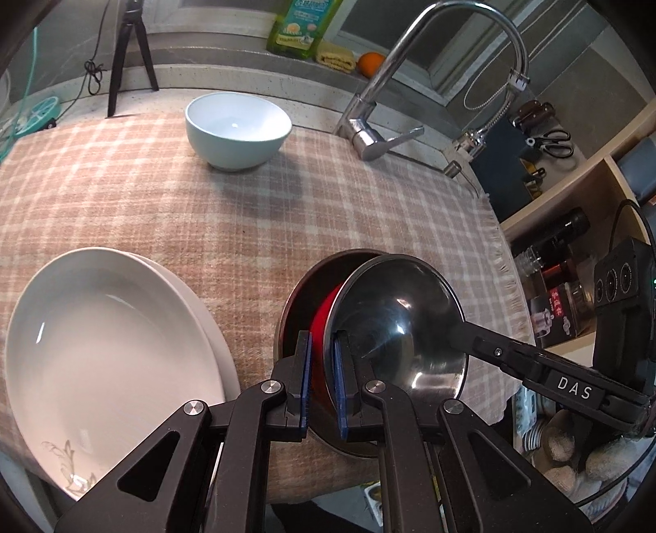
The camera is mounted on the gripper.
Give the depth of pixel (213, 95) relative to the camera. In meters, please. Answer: 0.204 meters
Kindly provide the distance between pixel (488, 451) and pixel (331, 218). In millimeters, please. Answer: 250 millimeters
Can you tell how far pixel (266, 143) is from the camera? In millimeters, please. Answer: 195 millimeters
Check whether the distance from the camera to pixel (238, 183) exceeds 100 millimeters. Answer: Yes
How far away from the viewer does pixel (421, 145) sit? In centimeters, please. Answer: 52.2 centimeters
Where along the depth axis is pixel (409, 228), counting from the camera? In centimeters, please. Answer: 32.0 centimeters
